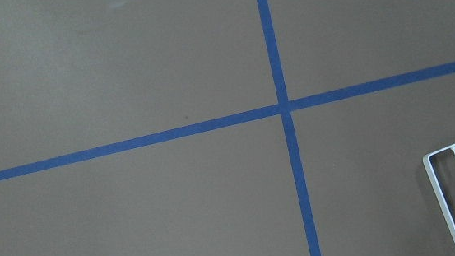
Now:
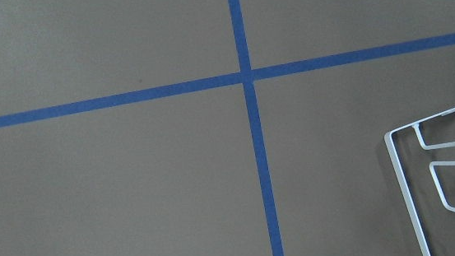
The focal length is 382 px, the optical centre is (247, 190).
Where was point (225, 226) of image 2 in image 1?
[269, 250]
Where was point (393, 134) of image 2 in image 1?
[431, 157]
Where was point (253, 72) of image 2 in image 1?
[290, 104]
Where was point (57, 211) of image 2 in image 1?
[116, 238]
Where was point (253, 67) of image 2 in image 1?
[290, 99]
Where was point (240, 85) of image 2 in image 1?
[279, 116]
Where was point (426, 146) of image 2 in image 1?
out of view
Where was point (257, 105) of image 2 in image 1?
[295, 134]
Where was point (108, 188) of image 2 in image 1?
[160, 217]
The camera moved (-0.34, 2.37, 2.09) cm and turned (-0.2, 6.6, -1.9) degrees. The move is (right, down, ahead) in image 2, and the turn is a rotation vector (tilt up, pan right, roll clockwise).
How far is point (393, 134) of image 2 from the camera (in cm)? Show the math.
Same point in image 1: (431, 157)
Lens distortion: small
With the camera's turn undone = (431, 157) rotated by (0.2, -6.6, 1.9) degrees = (380, 162)
Shift in y = 162 - 134 = 28 px
Pixels from centre = 162 - 190 = -28 px
Depth = (focal length × move down - pixels from centre × move ahead) / shift = (382 × 2.37 - (-28) × 2.09) / 28 = (905.34 - (-58.52)) / 28 = 963.86 / 28 = 34.4 cm
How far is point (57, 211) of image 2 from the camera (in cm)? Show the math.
Same point in image 1: (116, 238)
Lens distortion: small
With the camera's turn undone = (116, 238) rotated by (0.2, -6.6, 1.9) degrees = (63, 234)
Shift in y = 234 - 211 = 23 px
Pixels from centre = 234 - 190 = 44 px
Depth = (focal length × move down - pixels from centre × move ahead) / shift = (382 × 2.37 - 44 × 2.09) / 23 = (905.34 - 91.96) / 23 = 813.38 / 23 = 35.4 cm
